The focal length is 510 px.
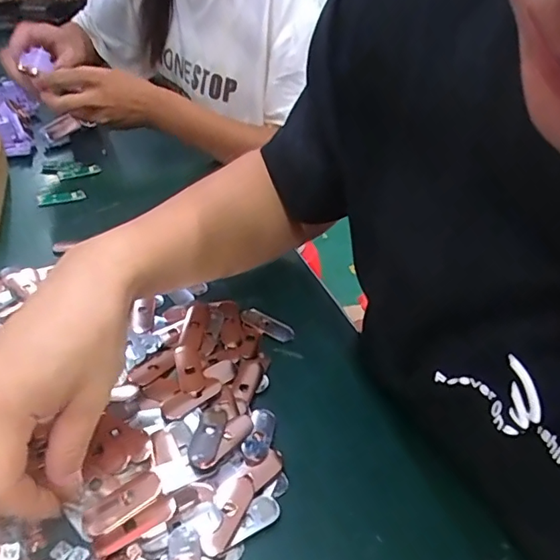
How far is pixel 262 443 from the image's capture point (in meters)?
0.361

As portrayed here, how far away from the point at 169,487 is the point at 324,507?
0.100 metres

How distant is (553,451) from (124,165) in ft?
1.895

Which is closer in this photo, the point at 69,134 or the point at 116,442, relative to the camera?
the point at 116,442

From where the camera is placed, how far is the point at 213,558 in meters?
0.301

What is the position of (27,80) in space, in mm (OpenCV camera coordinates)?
(-289, -229, 590)

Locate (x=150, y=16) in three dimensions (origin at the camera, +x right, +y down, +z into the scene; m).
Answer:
(-0.204, -0.414, 0.807)

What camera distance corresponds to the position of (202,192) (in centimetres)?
42.2

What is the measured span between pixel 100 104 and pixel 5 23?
0.672 m

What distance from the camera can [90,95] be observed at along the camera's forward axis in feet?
1.962

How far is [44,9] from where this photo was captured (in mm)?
1094

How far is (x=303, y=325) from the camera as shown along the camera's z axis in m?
0.466

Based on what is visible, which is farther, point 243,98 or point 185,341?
point 243,98

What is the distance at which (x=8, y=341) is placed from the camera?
282mm

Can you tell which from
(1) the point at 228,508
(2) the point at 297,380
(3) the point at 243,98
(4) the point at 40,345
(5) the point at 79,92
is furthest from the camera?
(3) the point at 243,98

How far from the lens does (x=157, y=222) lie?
14.94 inches

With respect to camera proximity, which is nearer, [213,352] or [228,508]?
[228,508]

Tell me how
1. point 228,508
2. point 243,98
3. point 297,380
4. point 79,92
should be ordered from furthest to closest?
point 243,98, point 79,92, point 297,380, point 228,508

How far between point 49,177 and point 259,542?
0.511 m

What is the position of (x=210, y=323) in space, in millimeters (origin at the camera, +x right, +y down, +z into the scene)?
(-61, 38, 448)

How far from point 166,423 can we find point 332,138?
0.225 metres

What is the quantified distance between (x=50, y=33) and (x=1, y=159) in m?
0.191

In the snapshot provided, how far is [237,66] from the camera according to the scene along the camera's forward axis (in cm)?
71.7
